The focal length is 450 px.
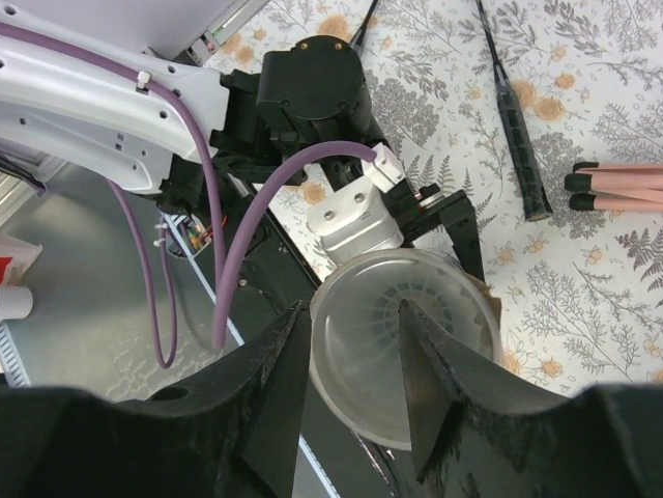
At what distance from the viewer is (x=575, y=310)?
47.5cm

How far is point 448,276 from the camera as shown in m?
0.163

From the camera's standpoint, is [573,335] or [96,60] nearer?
[96,60]

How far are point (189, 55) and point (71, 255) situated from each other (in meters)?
0.376

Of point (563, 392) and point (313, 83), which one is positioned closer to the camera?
point (313, 83)

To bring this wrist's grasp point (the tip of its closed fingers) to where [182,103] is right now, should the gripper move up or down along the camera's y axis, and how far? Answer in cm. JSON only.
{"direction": "up", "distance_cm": 11.9}

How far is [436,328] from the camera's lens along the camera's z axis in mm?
112

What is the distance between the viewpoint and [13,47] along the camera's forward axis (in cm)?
27.5

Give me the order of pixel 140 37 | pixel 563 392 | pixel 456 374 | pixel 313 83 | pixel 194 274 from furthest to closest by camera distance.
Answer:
pixel 140 37 → pixel 194 274 → pixel 563 392 → pixel 313 83 → pixel 456 374

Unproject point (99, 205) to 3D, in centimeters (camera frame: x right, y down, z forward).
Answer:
(-37.0, -6.9, 73.7)

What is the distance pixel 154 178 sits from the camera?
48.6 cm

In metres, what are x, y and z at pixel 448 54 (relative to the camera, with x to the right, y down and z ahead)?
(0.153, -0.253, 0.578)

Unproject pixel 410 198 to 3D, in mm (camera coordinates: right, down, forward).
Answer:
(43, -27, 242)

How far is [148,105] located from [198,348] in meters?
0.402

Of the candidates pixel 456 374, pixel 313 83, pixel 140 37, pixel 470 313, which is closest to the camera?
pixel 456 374

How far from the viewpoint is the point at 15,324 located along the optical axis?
75.4cm

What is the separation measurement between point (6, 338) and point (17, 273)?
109 millimetres

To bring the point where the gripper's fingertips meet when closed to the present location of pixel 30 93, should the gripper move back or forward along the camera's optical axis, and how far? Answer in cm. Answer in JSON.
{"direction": "forward", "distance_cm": 14.2}

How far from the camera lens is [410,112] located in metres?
0.581

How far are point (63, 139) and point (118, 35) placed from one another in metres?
0.409

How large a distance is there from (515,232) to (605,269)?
0.336ft

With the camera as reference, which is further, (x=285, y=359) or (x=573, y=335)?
(x=573, y=335)

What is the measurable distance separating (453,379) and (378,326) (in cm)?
9.0

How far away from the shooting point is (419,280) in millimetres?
167

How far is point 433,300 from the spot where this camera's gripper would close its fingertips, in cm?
3.6

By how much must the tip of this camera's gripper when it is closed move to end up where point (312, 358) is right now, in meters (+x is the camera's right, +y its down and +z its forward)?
(-0.014, 0.020, 0.013)

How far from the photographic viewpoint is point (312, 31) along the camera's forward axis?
656mm
